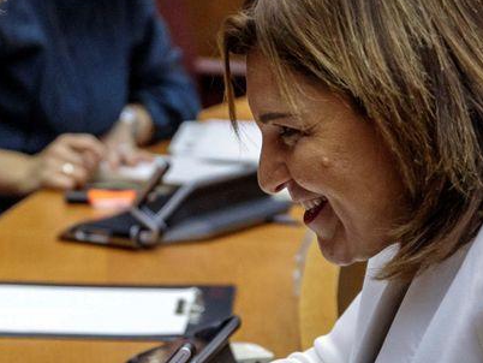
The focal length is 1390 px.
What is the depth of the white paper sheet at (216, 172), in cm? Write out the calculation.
Opposite edges: (167, 171), (255, 171)
Actual size ~ 17.4 cm
Apparent size = 255 - 167 = 88 px
Distance = focal length * actual size / apparent size = 1390 * 17.4 / 88 = 274.8 cm
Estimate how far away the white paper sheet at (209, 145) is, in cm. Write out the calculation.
Opposite edges: (172, 137), (261, 144)
Actual size ~ 18.9 cm
Apparent size = sqrt((261 - 172)**2 + (144 - 137)**2) = 89 px
Distance = focal length * actual size / apparent size = 1390 * 18.9 / 89 = 295.2 cm
